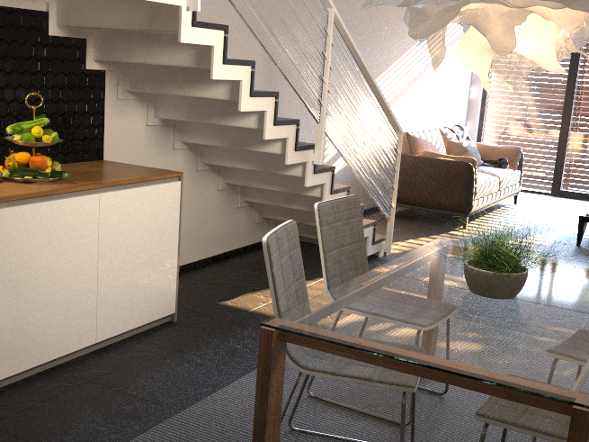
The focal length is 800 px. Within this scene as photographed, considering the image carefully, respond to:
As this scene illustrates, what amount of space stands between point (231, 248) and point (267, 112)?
6.08ft

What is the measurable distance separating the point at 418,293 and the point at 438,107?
24.8 feet

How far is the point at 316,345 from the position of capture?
8.19 ft

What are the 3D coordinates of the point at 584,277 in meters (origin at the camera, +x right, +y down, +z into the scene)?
(1.24, 0.24, 3.47)

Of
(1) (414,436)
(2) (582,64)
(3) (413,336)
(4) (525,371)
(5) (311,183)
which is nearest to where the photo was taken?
(4) (525,371)

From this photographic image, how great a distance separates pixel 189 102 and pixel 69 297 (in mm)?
1667

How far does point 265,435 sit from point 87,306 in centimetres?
169

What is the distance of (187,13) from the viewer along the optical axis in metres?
3.85

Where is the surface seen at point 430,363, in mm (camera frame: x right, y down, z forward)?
(388, 407, 2291)

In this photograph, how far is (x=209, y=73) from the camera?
4.54 meters

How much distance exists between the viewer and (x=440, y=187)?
8258mm

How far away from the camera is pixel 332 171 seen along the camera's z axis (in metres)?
5.60

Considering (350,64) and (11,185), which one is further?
(350,64)

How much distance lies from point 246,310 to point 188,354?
879 mm

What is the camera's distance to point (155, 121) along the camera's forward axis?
5152mm

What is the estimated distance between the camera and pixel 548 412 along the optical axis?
8.74 feet

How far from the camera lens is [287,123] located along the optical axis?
16.0 feet

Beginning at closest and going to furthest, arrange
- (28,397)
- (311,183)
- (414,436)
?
(414,436)
(28,397)
(311,183)

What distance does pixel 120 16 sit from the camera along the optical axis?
406cm

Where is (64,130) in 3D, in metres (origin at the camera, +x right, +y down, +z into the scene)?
(-1.30, -0.51, 4.45)

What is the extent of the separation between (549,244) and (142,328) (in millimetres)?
4722

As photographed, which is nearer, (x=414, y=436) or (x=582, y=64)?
(x=414, y=436)
